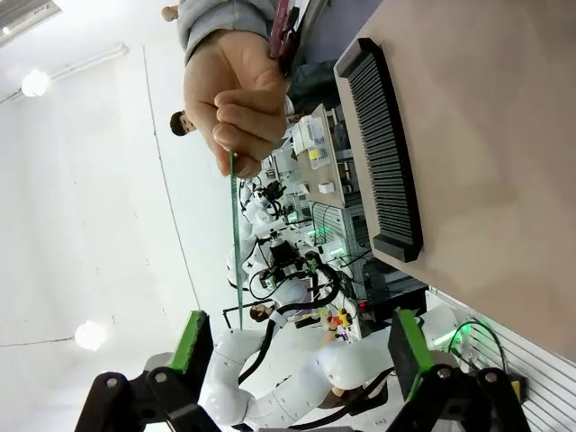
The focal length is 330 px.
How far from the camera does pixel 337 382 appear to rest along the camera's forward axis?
721mm

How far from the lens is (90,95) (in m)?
4.523

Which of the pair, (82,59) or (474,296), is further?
(82,59)

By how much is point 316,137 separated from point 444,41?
1.479 meters

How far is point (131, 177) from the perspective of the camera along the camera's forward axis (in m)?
4.923

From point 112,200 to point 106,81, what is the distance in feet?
6.936

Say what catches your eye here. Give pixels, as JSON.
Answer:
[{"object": "closed fist", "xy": [238, 90]}]

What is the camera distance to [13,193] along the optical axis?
13.435ft

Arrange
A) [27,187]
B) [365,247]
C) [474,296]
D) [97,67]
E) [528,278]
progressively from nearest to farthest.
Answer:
[528,278] → [474,296] → [365,247] → [27,187] → [97,67]

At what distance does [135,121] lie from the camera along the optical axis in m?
4.893

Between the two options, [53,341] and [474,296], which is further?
[53,341]

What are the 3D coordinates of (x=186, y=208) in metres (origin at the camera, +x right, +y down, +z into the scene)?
(-1.746, -0.260, 5.298)

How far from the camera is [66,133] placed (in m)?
4.390

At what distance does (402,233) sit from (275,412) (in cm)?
54.7

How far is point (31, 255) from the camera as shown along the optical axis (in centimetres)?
427.8

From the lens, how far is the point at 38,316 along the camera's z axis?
4.166 meters

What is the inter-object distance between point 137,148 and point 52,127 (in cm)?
165.1

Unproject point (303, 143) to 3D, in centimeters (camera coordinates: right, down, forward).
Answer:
(9.9, -56.8, 224.7)
